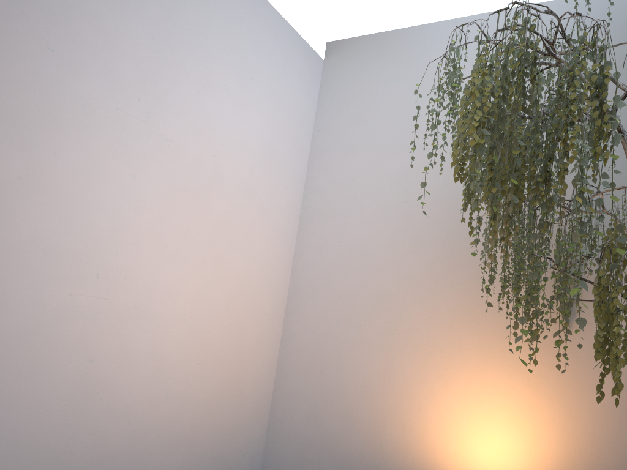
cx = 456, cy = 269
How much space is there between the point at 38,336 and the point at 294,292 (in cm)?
157

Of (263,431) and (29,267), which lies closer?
(29,267)

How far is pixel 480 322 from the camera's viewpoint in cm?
306

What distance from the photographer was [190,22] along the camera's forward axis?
2777 millimetres

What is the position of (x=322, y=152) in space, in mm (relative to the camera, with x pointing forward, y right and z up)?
(3750, -1008, 858)

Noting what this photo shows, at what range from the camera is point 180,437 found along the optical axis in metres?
2.73

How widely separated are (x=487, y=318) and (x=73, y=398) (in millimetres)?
2024

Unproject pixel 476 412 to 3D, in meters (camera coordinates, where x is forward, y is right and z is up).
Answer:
(2.95, 0.12, -0.82)

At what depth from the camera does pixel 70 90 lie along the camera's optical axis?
7.21 ft

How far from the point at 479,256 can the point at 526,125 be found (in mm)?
1124

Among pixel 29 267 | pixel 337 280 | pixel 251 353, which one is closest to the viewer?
pixel 29 267

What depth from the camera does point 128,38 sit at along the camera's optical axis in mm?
2444

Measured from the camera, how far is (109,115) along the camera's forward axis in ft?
7.73

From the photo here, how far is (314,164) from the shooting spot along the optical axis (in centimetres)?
375

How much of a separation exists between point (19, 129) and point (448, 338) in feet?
7.29

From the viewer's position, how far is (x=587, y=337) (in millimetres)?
2842

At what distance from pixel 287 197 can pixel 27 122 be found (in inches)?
63.2

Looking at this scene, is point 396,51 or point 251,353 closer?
point 251,353

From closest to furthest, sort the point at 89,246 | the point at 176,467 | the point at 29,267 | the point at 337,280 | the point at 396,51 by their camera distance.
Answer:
1. the point at 29,267
2. the point at 89,246
3. the point at 176,467
4. the point at 337,280
5. the point at 396,51

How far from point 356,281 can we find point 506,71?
206cm

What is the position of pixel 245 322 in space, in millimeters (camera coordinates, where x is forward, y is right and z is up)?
(3183, -1308, -328)

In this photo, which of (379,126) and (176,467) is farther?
(379,126)

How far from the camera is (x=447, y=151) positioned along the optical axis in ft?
11.2
